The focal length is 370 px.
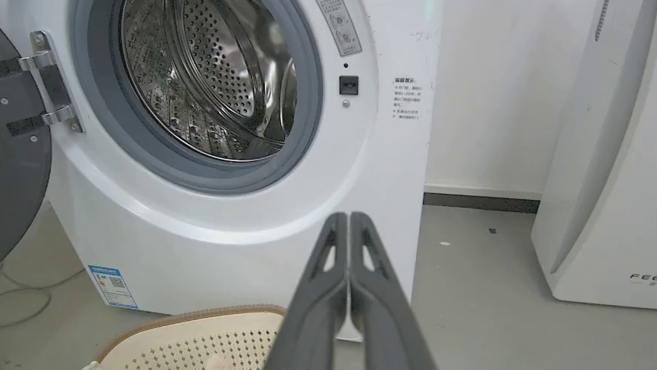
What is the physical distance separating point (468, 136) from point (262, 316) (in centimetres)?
66.4

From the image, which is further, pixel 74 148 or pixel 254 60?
pixel 254 60

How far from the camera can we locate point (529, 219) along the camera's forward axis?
3.207 ft

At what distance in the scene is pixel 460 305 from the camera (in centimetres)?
74.2

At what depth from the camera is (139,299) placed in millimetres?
708

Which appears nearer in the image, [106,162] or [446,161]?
[106,162]

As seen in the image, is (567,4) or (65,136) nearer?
(65,136)

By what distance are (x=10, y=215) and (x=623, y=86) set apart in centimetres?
89.4

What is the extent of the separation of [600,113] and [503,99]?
29.9 cm

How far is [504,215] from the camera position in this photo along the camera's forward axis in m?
0.997

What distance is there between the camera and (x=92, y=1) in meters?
0.453

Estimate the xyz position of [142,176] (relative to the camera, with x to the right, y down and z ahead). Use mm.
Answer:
(-287, -13, 574)

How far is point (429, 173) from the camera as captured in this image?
998 millimetres

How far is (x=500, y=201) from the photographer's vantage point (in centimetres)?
98.7

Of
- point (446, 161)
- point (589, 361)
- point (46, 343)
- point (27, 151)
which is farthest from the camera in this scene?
point (446, 161)

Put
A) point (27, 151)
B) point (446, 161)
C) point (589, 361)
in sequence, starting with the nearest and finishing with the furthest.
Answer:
1. point (27, 151)
2. point (589, 361)
3. point (446, 161)

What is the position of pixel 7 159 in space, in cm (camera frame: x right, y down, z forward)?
(-41.8, -3.4, 48.3)

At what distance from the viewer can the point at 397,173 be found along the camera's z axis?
457mm

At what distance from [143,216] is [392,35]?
465mm

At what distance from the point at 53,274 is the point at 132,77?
619mm

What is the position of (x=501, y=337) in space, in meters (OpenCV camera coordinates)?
(0.328, 0.289, 0.669)

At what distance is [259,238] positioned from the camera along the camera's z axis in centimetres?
56.7

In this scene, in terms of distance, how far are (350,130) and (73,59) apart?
1.250 feet
